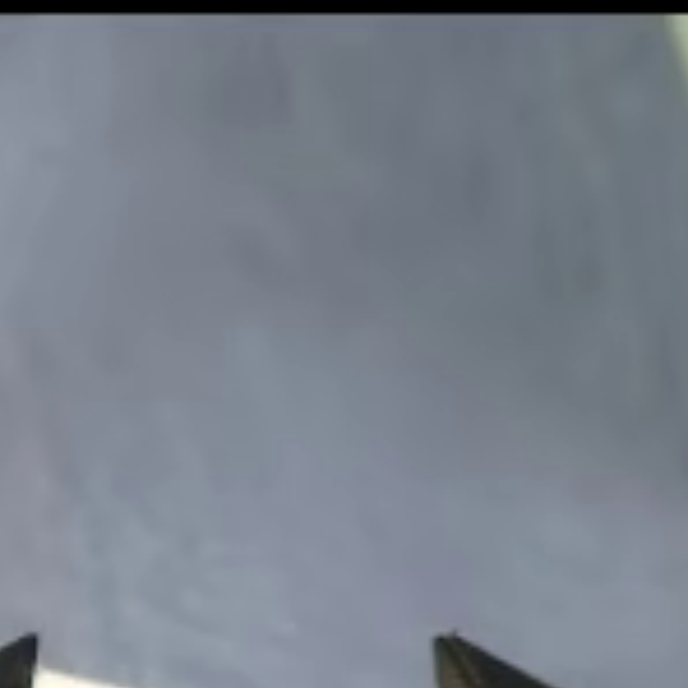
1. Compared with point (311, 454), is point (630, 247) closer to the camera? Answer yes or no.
Yes
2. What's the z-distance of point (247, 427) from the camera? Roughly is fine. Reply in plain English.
Close to 268mm.
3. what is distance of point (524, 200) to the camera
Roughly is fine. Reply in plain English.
Somewhere near 205mm.
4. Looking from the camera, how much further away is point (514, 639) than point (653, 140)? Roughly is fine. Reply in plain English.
Approximately 46mm.
